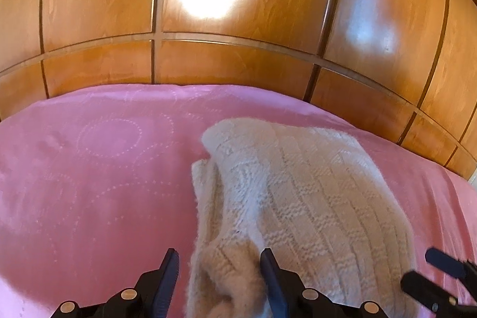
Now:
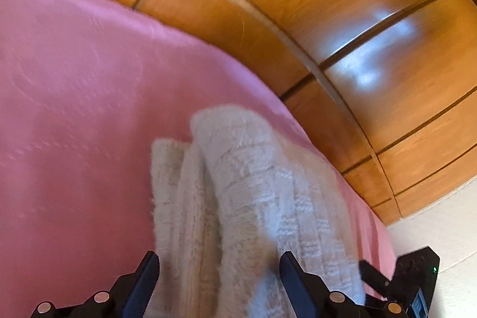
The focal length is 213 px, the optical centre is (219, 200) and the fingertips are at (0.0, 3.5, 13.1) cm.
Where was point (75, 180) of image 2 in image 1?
[141, 200]
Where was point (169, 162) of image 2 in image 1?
[203, 174]
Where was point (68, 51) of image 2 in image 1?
[116, 130]
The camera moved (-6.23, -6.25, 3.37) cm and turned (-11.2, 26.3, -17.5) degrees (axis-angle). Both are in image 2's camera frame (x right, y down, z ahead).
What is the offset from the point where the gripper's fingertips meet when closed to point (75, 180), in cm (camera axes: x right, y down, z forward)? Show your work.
In image 1: (141, 200)
Lens distortion: significant, but it mostly cancels in the depth
Corrected for the turn = (141, 200) rotated by (11.2, -26.3, 17.5) degrees = (4, 97)
Shift in y = 97 − 180 = -83 px
Pixels from centre = 97 − 200 = -103 px
Depth = (focal length × move down − pixels from centre × move ahead) / shift = (213 × (-6.25) − (-103) × 3.37) / (-83) = (-1331.25 − (-347.11)) / (-83) = -984.14 / (-83) = 11.9 cm
Right of the camera ≈ -9.7 cm
Down from the camera ≈ -1.3 cm
From the fingertips = (right, down, depth) − fingertips = (-9.7, -1.3, 11.9) − (0.0, 3.5, 13.1) = (-9.7, -4.8, -1.2) cm
Would closing now pinch that exact spot? no
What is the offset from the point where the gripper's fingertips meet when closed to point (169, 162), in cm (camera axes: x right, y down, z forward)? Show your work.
In image 1: (203, 174)
Lens distortion: small
Corrected for the turn = (203, 174) rotated by (11.2, -26.3, 17.5) degrees = (109, 101)
Shift in y = 101 − 162 = -61 px
Pixels from centre = 101 − 200 = -99 px
Depth = (focal length × move down − pixels from centre × move ahead) / shift = (213 × (-6.25) − (-99) × 3.37) / (-61) = (-1331.25 − (-333.63)) / (-61) = -997.62 / (-61) = 16.4 cm
Right of the camera ≈ -4.0 cm
Down from the camera ≈ -3.0 cm
From the fingertips = (right, down, depth) − fingertips = (-4.0, -3.0, 16.4) − (0.0, 3.5, 13.1) = (-4.0, -6.5, 3.3) cm
Would closing now pinch that exact spot? no
